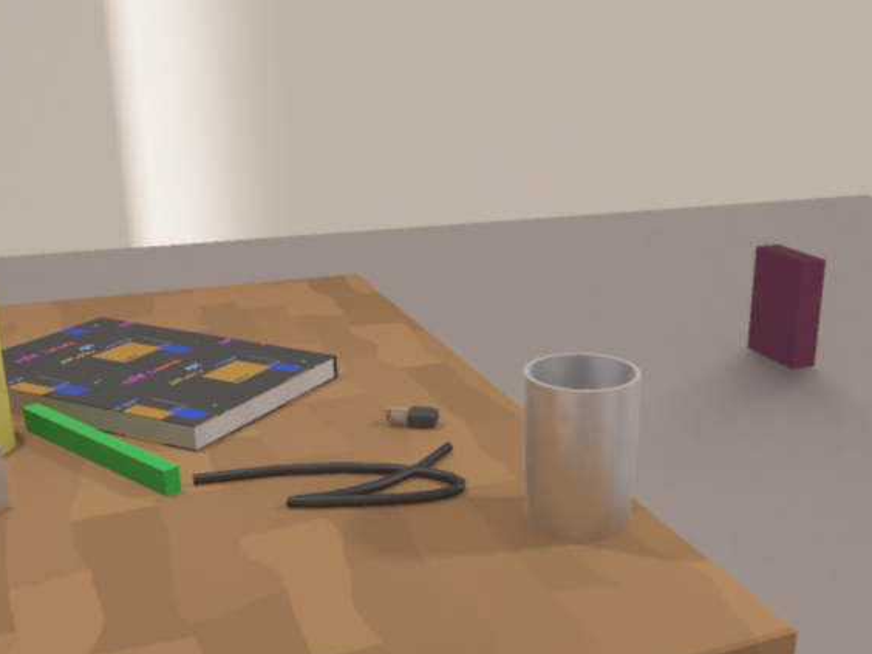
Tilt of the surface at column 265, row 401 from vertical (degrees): 1
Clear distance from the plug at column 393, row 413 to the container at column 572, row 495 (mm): 127
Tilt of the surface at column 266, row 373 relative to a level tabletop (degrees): 0
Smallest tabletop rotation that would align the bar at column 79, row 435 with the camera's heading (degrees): 47
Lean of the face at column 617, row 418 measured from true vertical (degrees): 1
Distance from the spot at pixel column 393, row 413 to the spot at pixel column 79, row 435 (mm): 198
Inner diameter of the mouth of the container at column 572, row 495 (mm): 59
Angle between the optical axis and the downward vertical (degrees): 73
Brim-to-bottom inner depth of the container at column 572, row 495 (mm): 86
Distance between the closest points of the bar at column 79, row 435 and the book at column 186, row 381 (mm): 10
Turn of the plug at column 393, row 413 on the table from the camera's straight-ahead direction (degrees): 78
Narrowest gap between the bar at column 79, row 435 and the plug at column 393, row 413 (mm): 150
